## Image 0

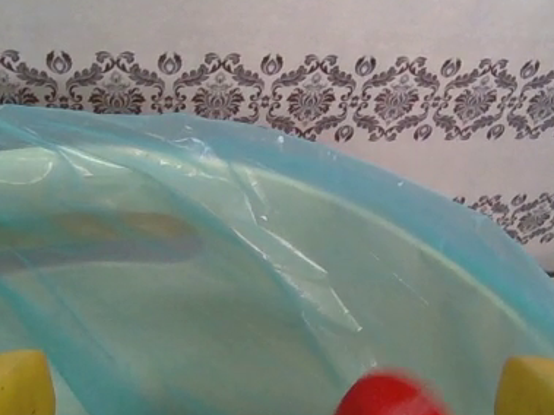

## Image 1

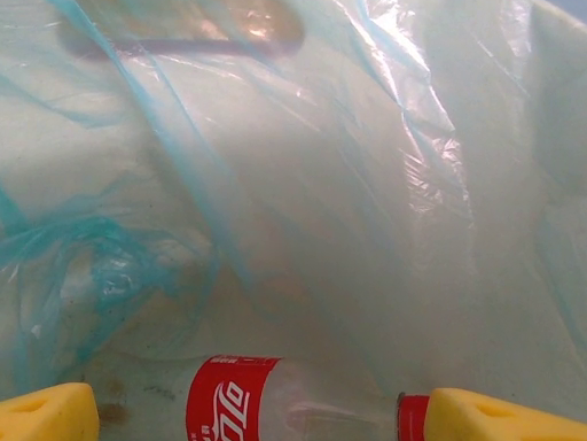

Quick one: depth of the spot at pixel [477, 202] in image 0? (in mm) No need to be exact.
484
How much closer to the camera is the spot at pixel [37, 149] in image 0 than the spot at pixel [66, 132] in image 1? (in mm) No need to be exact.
25
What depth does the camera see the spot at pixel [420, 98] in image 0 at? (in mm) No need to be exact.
382
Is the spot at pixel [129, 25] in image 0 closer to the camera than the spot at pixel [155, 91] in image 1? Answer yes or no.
no
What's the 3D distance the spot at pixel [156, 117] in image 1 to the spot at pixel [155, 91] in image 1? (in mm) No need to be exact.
11
